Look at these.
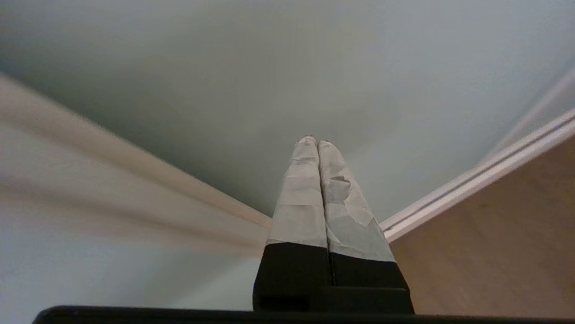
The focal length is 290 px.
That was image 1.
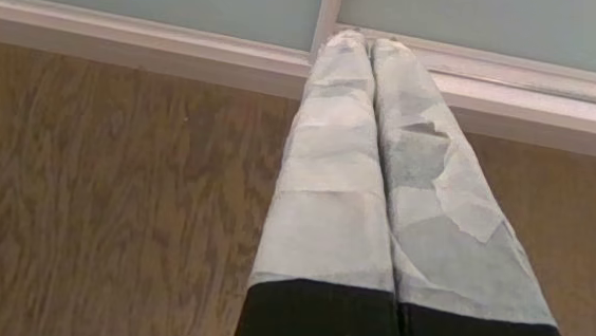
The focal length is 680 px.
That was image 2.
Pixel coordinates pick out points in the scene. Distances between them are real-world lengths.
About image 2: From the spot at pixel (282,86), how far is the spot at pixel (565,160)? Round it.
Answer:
35 cm
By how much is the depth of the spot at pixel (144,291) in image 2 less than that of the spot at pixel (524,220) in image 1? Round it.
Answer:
13 cm
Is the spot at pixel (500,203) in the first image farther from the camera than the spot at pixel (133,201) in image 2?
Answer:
yep
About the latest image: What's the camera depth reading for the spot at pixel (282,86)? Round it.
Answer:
78 cm
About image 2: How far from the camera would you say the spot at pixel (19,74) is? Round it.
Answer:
77 cm
